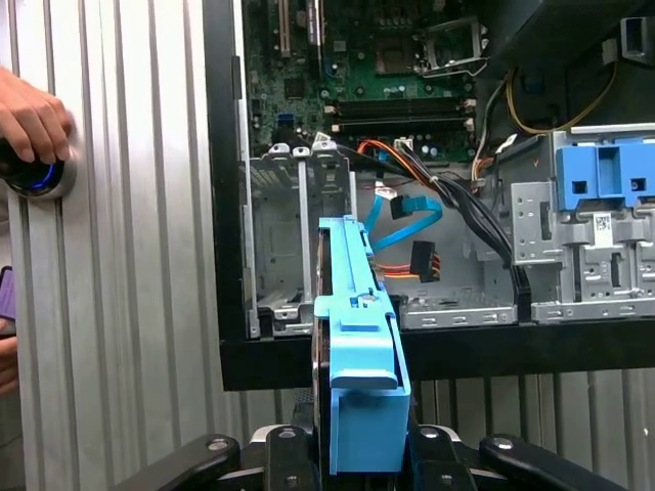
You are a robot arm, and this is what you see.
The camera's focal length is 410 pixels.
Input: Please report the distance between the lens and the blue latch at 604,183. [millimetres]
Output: around 293 millimeters
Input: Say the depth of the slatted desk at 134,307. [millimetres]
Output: around 463 millimeters
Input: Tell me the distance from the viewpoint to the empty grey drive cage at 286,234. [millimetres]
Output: around 456 millimeters
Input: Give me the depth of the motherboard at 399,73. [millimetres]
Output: around 441 millimeters
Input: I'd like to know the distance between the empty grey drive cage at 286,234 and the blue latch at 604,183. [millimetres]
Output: around 298 millimeters
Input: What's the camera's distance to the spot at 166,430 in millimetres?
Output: around 461 millimeters
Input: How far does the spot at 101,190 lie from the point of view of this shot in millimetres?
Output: around 461 millimeters
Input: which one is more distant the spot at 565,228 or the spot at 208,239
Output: the spot at 208,239
